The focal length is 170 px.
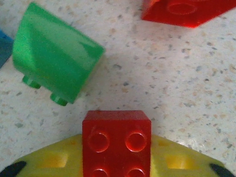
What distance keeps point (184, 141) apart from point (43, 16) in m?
0.096

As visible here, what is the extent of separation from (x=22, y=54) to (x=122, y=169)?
0.064 meters

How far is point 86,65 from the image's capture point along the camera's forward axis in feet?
0.207

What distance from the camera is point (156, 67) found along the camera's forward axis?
0.095m

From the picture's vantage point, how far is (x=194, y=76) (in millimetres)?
97

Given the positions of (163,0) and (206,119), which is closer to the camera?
(163,0)

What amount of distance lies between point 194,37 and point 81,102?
0.240 ft

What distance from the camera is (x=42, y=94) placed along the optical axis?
0.304 feet

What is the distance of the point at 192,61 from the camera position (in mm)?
96

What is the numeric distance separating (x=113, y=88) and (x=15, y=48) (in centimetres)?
5.1

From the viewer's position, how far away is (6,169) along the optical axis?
0.059 metres

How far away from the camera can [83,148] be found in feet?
0.245

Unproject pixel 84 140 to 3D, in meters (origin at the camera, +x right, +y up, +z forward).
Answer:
(-0.015, -0.023, 0.075)

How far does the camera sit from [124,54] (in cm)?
9.3

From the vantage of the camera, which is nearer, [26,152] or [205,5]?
[205,5]

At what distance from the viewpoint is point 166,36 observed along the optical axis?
94mm

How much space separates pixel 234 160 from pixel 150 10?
100mm

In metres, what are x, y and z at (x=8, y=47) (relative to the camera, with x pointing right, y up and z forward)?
(-0.055, 0.020, 0.082)

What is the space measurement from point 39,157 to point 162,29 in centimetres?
8.6

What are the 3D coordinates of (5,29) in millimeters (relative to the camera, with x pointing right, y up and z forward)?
(-60, 31, 88)

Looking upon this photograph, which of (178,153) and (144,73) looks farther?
(144,73)
